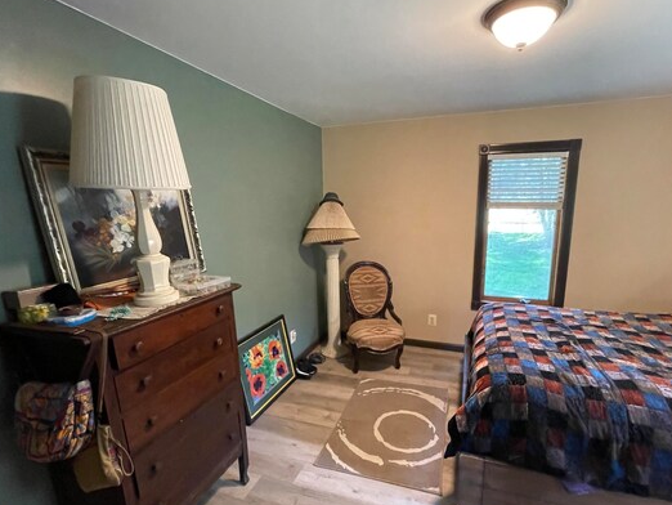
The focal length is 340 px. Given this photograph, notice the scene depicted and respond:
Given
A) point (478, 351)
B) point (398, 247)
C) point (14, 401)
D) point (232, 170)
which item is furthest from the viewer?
point (398, 247)

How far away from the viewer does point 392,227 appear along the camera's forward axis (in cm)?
342

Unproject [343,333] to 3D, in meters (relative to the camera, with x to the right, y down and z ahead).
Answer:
(0.09, 0.82, 3.31)

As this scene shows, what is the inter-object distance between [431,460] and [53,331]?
192 cm

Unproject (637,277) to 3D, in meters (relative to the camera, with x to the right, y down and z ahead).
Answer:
(2.54, 0.22, 2.62)

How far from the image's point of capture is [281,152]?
9.45 feet

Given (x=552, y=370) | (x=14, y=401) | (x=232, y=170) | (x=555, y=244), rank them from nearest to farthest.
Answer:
(x=14, y=401) < (x=552, y=370) < (x=232, y=170) < (x=555, y=244)

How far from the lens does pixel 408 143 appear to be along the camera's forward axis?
3246mm

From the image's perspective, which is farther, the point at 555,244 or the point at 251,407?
the point at 555,244

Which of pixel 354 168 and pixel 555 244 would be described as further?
pixel 354 168

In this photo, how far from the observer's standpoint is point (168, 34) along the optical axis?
5.58 ft

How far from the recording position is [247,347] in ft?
8.09

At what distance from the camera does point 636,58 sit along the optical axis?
1821 mm

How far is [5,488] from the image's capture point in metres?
1.24

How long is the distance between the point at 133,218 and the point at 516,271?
9.84 feet

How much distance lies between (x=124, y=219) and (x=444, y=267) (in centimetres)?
262

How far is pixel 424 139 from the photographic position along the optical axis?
3186mm

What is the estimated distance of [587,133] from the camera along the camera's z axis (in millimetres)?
2652

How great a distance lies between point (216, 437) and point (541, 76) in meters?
2.82

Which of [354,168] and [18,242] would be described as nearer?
[18,242]

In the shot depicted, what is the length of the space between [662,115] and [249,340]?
354cm

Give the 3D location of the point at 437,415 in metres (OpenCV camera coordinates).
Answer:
(0.73, 1.18, 2.29)

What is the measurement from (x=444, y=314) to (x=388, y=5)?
8.71ft
